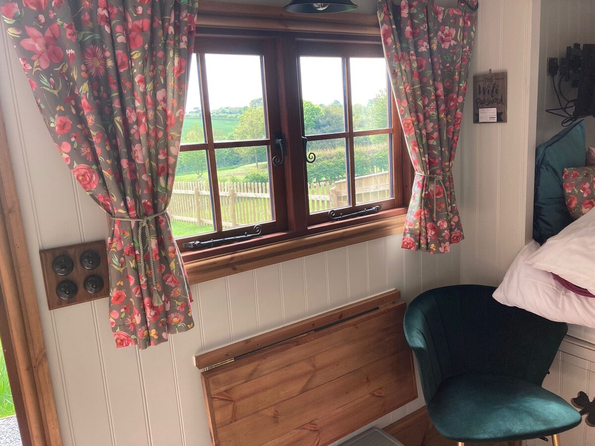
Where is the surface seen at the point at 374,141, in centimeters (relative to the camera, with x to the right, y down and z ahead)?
(35, -37, 212)

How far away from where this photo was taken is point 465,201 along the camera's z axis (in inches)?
93.4

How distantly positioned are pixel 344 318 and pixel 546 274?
826 millimetres

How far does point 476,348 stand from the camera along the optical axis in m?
2.06

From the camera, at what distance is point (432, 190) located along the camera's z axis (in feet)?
6.67

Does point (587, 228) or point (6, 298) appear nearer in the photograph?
point (6, 298)

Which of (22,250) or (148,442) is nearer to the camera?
(22,250)

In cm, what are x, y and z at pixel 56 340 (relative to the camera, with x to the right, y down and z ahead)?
(-73, 36, 141)

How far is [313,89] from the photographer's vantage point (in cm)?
188

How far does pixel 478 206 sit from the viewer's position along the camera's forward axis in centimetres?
231

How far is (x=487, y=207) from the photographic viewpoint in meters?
2.27

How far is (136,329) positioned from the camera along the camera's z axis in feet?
4.49

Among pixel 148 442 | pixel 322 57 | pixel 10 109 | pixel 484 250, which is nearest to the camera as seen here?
pixel 10 109

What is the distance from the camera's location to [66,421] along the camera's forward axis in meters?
1.45

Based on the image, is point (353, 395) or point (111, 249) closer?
point (111, 249)

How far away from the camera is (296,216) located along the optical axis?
1.85m

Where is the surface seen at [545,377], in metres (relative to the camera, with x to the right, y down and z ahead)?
(1.07, 0.67, 2.01)

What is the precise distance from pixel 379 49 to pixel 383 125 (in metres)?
0.33

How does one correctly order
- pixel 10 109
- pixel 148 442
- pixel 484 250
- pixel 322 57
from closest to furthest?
pixel 10 109
pixel 148 442
pixel 322 57
pixel 484 250

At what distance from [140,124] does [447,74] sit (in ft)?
4.56

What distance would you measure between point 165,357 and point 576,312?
1506 millimetres

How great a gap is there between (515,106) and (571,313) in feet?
3.02

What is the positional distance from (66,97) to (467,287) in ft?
5.81
